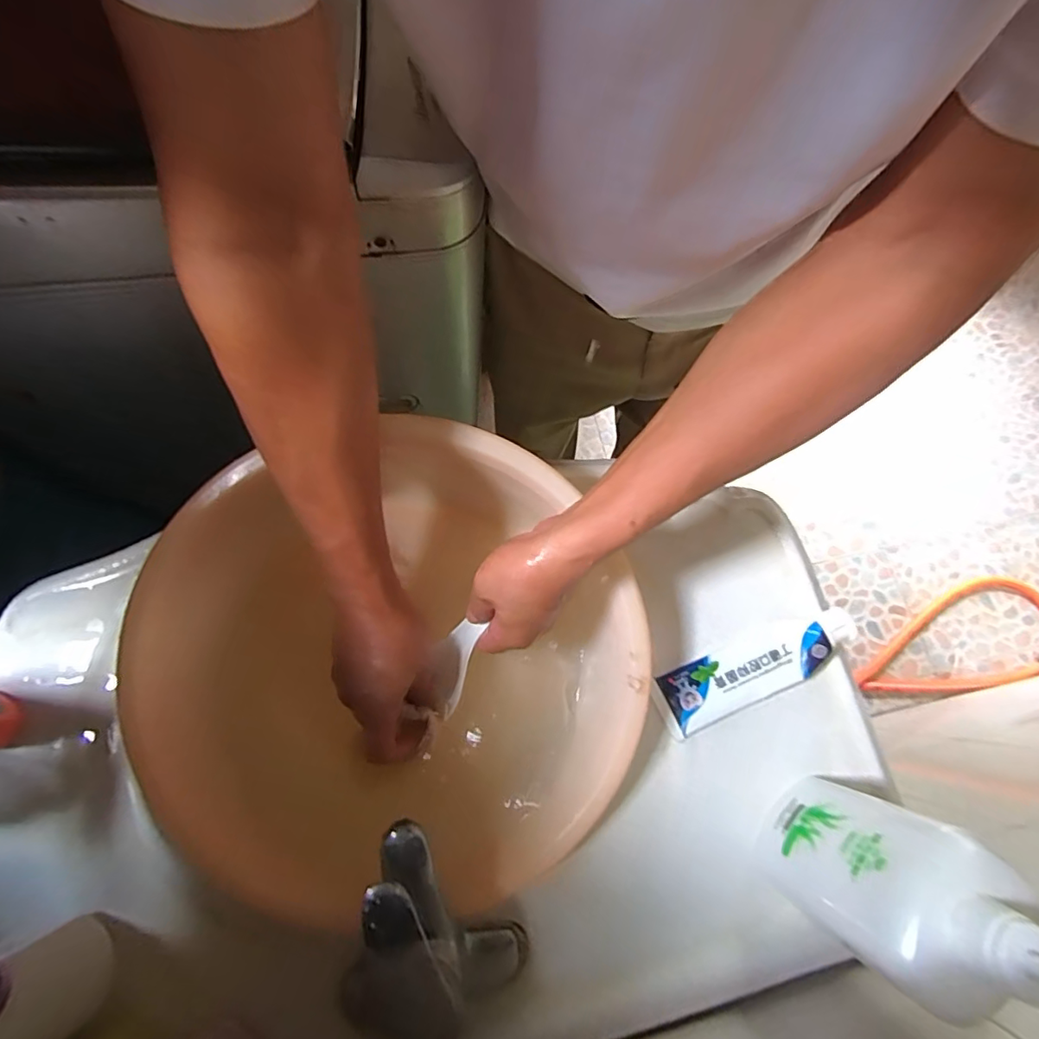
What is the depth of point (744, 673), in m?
0.433
